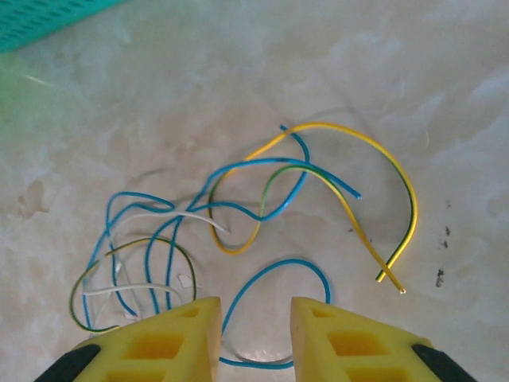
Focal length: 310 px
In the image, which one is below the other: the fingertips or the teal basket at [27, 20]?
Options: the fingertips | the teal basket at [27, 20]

the fingertips

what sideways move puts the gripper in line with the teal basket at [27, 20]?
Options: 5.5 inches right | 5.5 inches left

5.5 inches left

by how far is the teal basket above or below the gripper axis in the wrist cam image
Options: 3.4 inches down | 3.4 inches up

3.4 inches up

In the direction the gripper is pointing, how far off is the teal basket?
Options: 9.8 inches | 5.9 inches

5.9 inches

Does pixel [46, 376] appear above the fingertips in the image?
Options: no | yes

no

